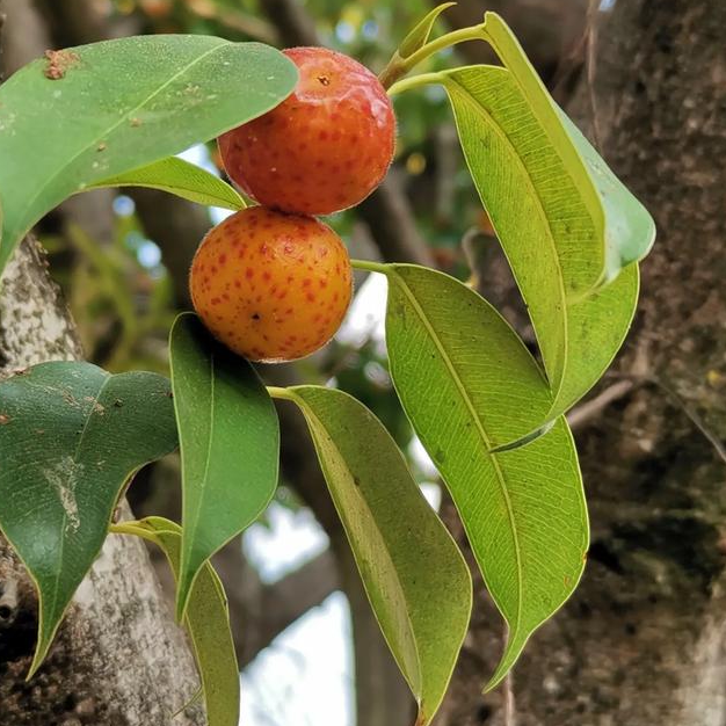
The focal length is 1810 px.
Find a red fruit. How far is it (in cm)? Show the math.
Position in the image: (316, 139)
Edges: (249, 196), (382, 85)
Apparent span = √((382 − 249)² + (196 − 85)²) = 173 px
True span ≈ 2.0 cm
Depth = focal length × true span / apparent span = 1810 × 2.0 / 173 = 20.9 cm
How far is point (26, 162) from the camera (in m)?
0.17
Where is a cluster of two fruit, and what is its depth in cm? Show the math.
Position in the image: (292, 186)
Edges: (245, 354), (346, 58)
Apparent span = √((346 − 245)² + (354 − 58)²) = 313 px
True span ≈ 3.6 cm
Depth = focal length × true span / apparent span = 1810 × 3.6 / 313 = 20.8 cm
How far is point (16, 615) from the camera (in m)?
0.23
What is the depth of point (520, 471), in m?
0.23
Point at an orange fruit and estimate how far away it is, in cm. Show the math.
Position in the image: (271, 283)
Edges: (191, 267), (350, 300)
Apparent span = √((350 − 191)² + (300 − 267)²) = 162 px
True span ≈ 1.9 cm
Depth = focal length × true span / apparent span = 1810 × 1.9 / 162 = 21.2 cm
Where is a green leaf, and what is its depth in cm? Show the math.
Position in the image: (484, 416)
Edges: (421, 268), (552, 612)
Apparent span = √((552 − 421)² + (612 − 268)²) = 368 px
True span ≈ 4.6 cm
Depth = focal length × true span / apparent span = 1810 × 4.6 / 368 = 22.6 cm
